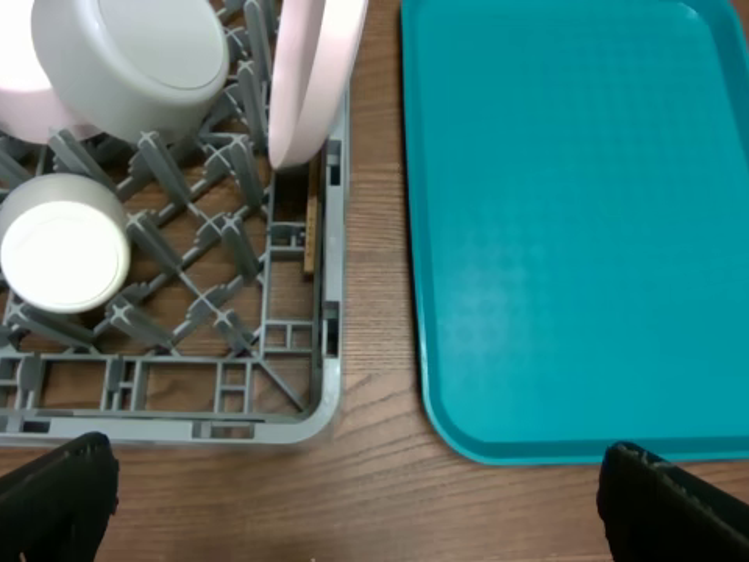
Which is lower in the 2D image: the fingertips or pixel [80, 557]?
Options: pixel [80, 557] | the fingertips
pixel [80, 557]
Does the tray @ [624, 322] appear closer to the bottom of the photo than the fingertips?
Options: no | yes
no
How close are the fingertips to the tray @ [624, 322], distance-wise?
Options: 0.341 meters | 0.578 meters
0.341 meters
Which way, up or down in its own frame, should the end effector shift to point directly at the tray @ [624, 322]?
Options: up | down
down
